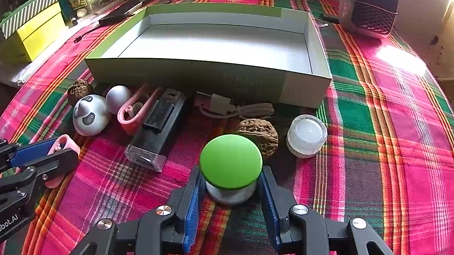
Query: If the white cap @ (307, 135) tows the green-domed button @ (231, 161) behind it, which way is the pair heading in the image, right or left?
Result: right
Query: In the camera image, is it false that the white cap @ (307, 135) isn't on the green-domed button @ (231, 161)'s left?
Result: no
